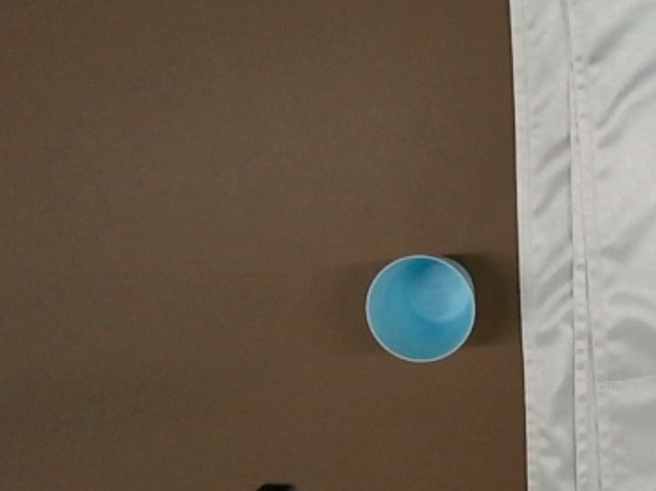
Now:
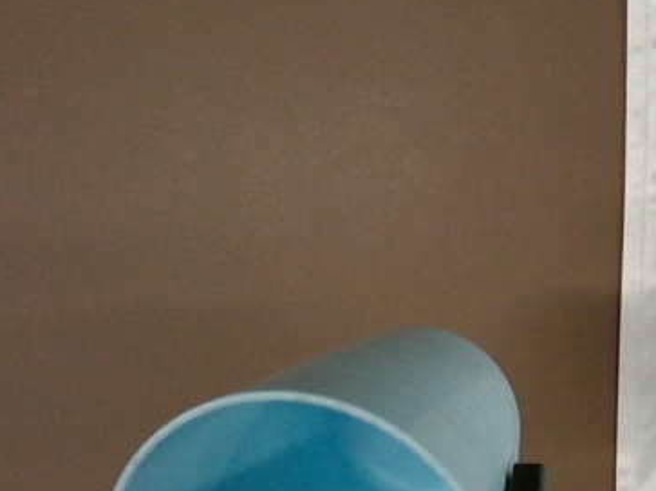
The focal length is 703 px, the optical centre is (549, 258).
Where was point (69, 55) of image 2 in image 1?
[146, 49]
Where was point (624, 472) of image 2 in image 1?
[525, 306]
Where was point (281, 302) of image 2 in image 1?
[294, 206]
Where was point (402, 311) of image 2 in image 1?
[374, 208]
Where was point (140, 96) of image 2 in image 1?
[194, 74]
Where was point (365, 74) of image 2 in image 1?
[343, 54]
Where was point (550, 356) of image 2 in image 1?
[473, 233]
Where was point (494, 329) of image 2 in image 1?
[435, 217]
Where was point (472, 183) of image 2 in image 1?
[416, 121]
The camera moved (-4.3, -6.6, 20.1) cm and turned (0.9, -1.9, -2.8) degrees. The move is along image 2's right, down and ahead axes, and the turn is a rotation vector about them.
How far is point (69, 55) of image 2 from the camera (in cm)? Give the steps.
Match in image 1: (146, 49)
Lens distortion: small
Without the rotation = (146, 49) rotated by (-0.9, 1.9, 2.8) degrees = (188, 46)
Shift in x = 188 - 69 = 119 px
Pixels from centre = 188 - 549 = -361 px
Depth = (focal length * move right - pixels from centre * move ahead) / shift = (703 * (-4.3) - (-361) * 20.1) / 119 = (-3022.9 - (-7256.1)) / 119 = 4233.2 / 119 = 35.6 cm
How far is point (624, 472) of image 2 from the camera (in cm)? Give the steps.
Match in image 1: (525, 306)
Lens distortion: small
Without the rotation = (525, 306) rotated by (-0.9, 1.9, 2.8) degrees = (546, 316)
Shift in y = 316 - 472 = -156 px
Pixels from centre = 316 - 258 = 58 px
Depth = (focal length * move down - pixels from centre * move ahead) / shift = (703 * (-6.6) - 58 * 20.1) / (-156) = (-4639.8 - 1165.8) / (-156) = -5805.6 / (-156) = 37.2 cm
